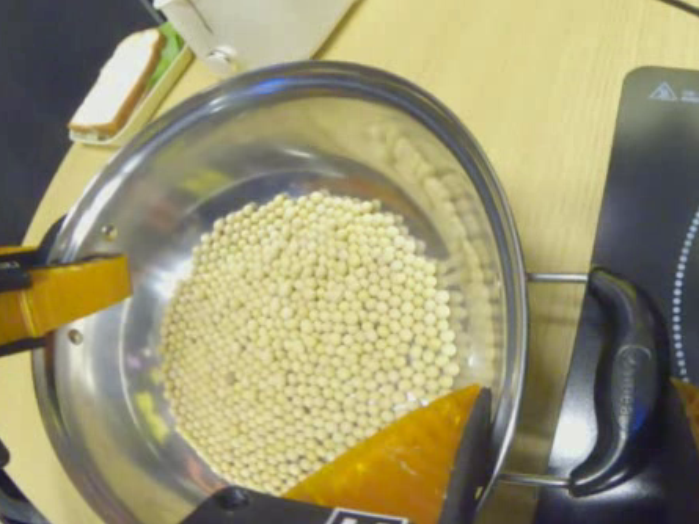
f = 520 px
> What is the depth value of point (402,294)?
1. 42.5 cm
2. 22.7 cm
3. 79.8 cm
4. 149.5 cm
2.
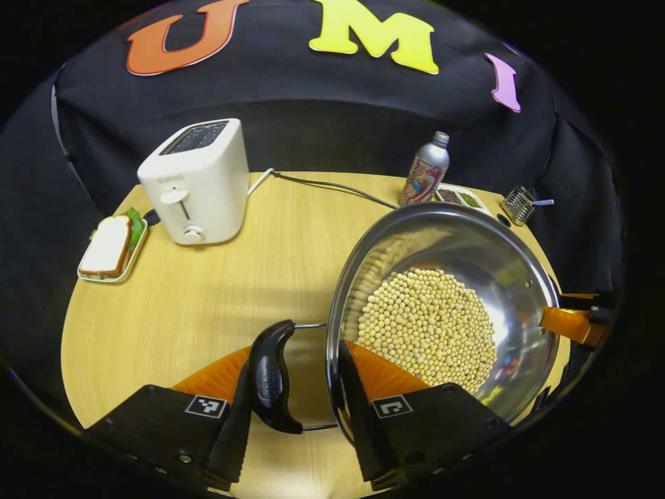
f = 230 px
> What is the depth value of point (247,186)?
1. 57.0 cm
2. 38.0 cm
2.
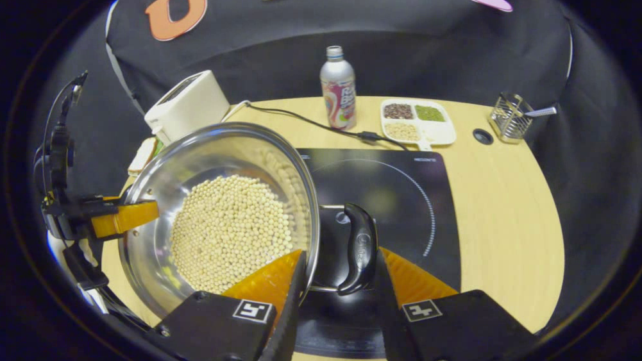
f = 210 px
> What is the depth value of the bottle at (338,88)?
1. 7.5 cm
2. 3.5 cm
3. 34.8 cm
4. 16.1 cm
3.
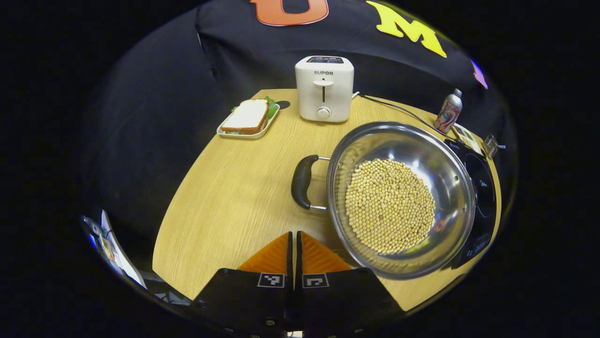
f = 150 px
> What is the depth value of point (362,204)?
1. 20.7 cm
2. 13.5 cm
1.
